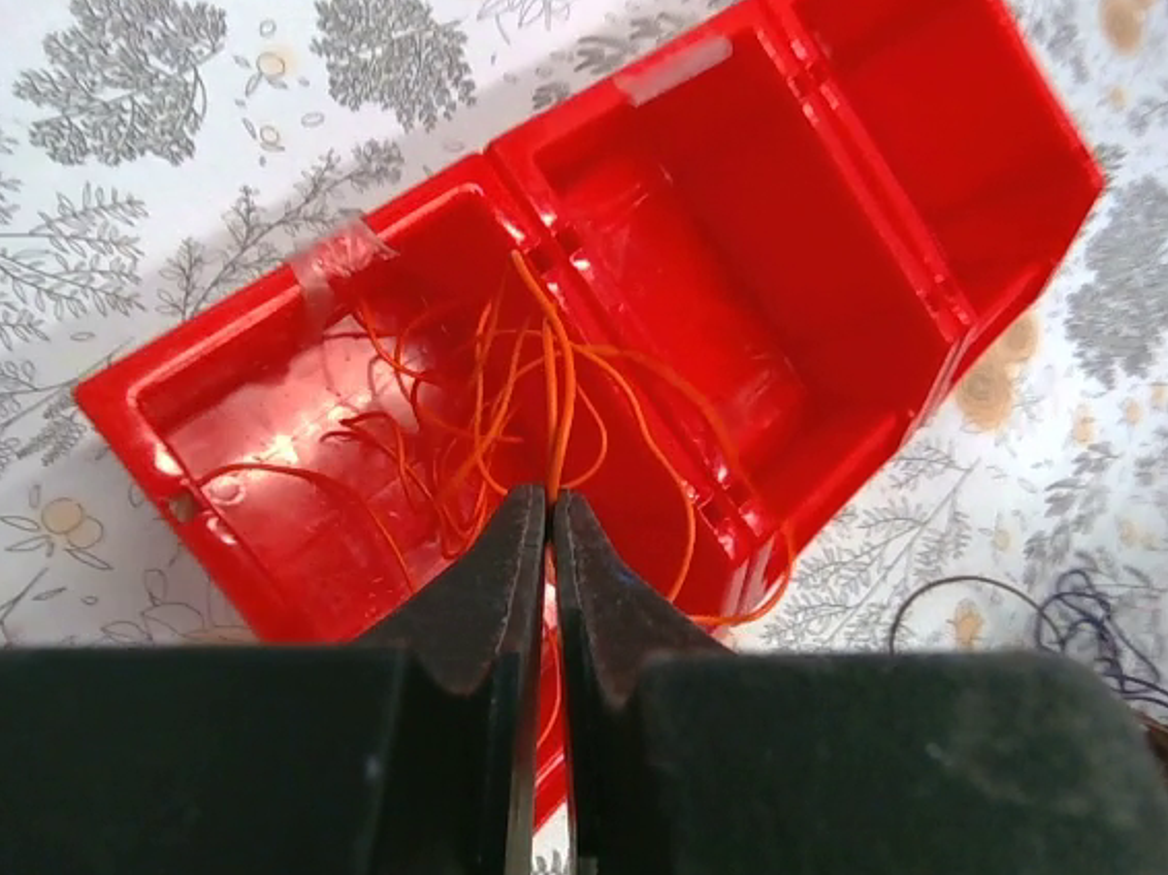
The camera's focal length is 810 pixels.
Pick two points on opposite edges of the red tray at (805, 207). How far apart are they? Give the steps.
True span ≈ 16.7 cm
Edges: (503, 136), (768, 590)
Span in pixels = √((768 - 503)² + (590 - 136)²) = 526 px
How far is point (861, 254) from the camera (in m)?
0.290
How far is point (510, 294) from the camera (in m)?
0.235
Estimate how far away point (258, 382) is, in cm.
26.2
